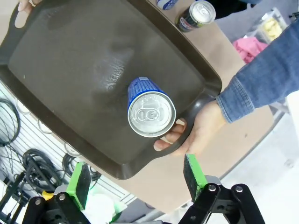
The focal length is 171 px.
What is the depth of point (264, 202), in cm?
108.2
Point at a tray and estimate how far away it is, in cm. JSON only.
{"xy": [70, 70], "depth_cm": 27.9}
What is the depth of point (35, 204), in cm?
7.7
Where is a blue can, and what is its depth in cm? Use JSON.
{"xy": [150, 112], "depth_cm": 17.9}
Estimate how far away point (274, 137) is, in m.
1.51
